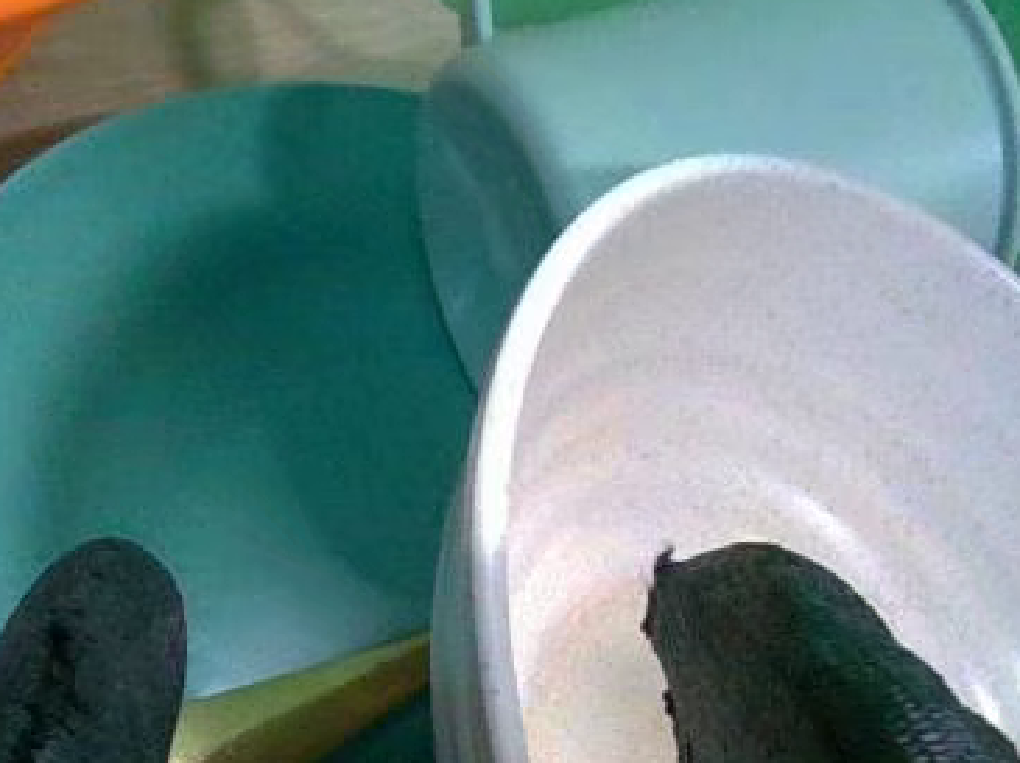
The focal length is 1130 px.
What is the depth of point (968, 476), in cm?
17.4
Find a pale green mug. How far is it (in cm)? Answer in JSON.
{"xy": [736, 71], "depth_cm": 16.7}
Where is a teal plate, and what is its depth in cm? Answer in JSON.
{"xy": [152, 370], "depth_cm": 17.4}
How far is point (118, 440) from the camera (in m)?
0.166
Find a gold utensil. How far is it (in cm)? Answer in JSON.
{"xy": [275, 716], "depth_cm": 15.0}
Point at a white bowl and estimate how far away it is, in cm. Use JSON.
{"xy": [596, 591], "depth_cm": 17.0}
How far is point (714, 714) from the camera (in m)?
0.091
